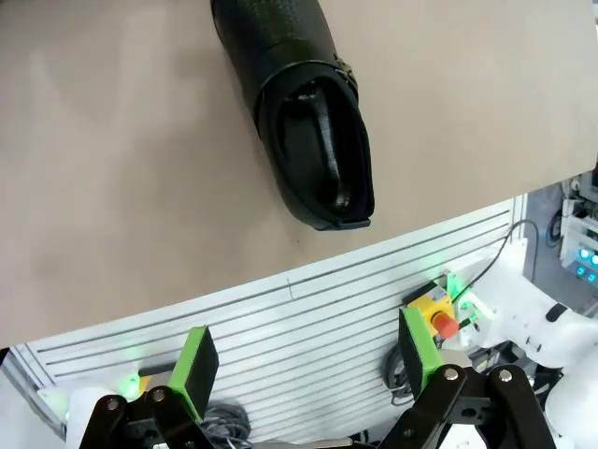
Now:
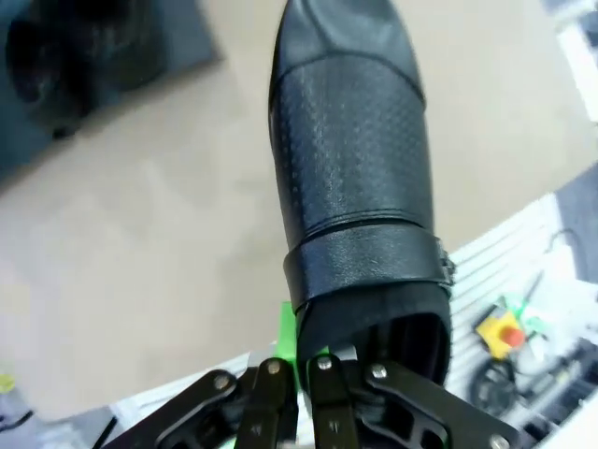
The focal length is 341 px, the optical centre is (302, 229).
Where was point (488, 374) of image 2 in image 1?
hidden
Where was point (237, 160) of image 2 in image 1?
[157, 52]
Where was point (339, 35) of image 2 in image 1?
out of view
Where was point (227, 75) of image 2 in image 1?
out of view
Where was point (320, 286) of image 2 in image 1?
moved
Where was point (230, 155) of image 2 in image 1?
[147, 46]
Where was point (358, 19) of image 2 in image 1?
out of view
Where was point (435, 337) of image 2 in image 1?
on the gripper
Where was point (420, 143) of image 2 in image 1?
moved
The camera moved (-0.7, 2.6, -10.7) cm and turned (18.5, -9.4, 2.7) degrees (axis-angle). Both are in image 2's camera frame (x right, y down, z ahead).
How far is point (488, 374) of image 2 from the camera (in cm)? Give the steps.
Same point in image 1: hidden, so can't triangulate
Depth by eye ≈ 61.3 cm
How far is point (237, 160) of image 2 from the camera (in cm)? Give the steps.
Same point in image 1: (157, 52)
Lens distortion: too large to triangulate
Depth by eye ≈ 40.9 cm
